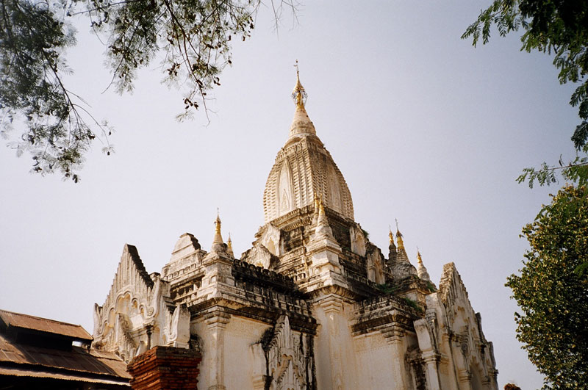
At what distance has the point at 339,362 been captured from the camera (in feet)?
57.9

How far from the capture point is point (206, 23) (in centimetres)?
732

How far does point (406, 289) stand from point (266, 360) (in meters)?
8.93

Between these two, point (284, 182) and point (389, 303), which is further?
point (284, 182)

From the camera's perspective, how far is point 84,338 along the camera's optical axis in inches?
555

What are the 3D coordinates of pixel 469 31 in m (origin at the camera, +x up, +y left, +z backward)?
(2.59, -2.78, -7.76)

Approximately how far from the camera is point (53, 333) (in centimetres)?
1320

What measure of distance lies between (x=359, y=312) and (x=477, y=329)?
23.3ft

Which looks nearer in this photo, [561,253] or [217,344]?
[217,344]

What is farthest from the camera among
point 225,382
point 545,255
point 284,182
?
point 284,182

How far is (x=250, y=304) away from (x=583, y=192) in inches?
411

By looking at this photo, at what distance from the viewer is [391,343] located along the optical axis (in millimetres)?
18172

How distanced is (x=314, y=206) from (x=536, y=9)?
19893 millimetres

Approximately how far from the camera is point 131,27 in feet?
23.2

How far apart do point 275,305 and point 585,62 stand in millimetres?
12371

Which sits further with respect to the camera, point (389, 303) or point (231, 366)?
point (389, 303)

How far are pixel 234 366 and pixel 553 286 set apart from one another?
528 inches

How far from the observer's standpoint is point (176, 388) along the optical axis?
309 inches

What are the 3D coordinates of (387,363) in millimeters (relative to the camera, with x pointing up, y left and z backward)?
(-6215, -3460, -18047)

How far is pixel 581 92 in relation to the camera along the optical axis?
825 cm

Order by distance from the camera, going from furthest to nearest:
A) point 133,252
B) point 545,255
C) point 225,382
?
point 545,255
point 133,252
point 225,382

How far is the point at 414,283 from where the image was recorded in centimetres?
2188

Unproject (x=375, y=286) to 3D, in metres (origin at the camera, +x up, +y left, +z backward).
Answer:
(-4.12, -3.67, -22.11)
